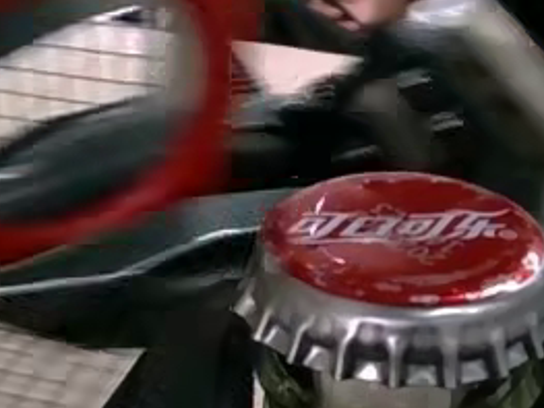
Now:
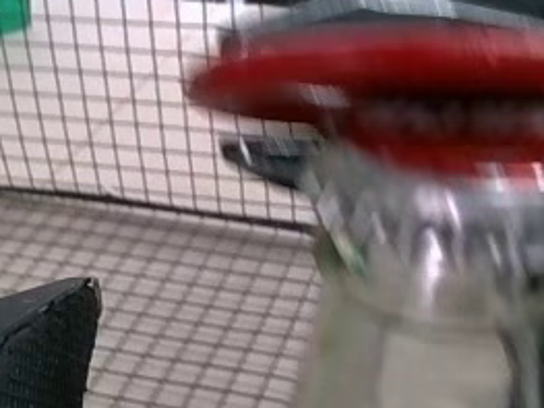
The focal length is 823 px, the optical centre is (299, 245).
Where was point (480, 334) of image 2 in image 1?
moved
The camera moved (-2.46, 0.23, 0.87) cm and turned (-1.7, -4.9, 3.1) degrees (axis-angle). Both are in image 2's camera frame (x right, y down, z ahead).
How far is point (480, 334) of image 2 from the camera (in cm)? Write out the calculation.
Match in image 1: it moved, so can't triangulate
Depth: about 8.9 cm
